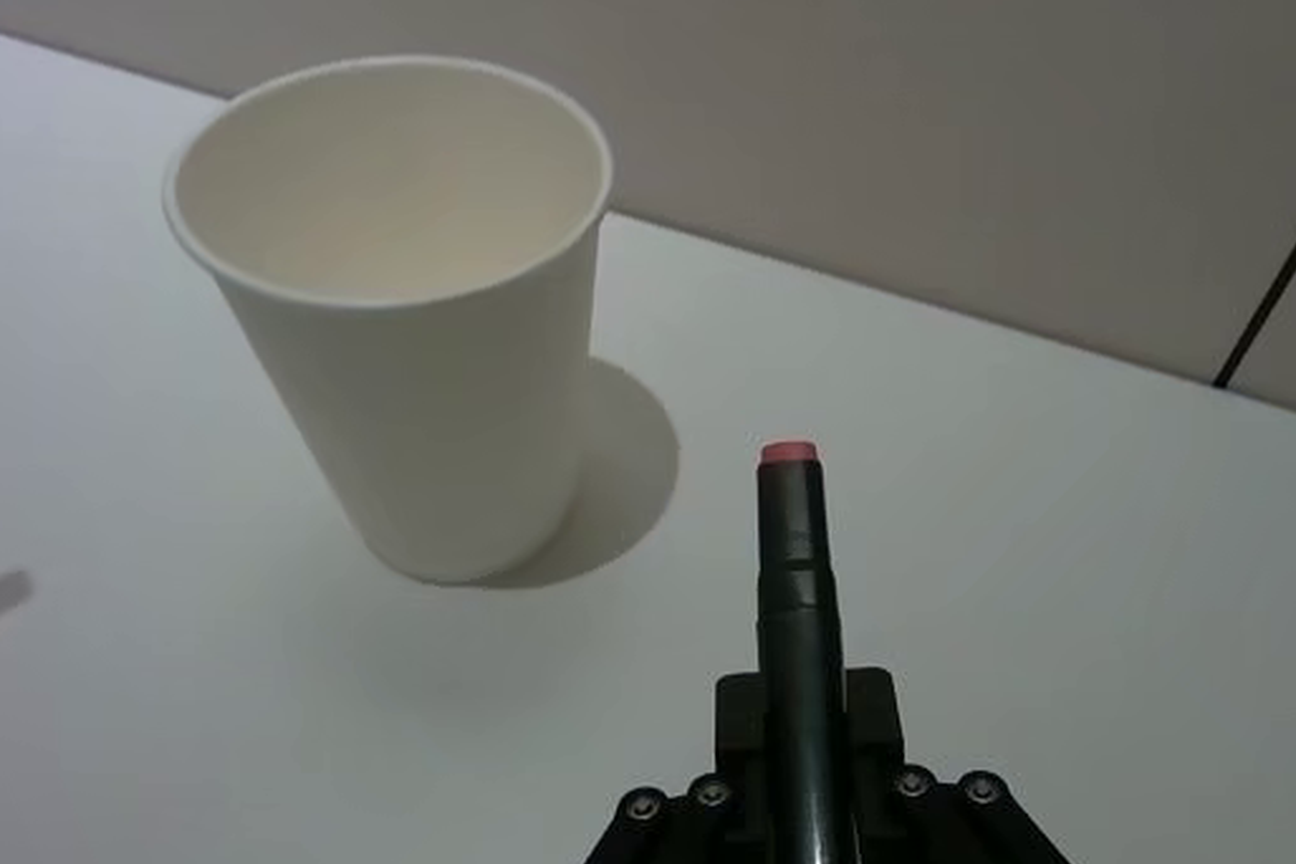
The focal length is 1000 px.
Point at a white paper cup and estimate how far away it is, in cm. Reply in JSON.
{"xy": [390, 218], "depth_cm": 23.7}
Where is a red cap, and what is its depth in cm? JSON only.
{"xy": [794, 448], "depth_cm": 17.2}
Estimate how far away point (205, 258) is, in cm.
17.1
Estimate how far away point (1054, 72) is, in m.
0.277
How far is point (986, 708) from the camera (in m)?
0.251
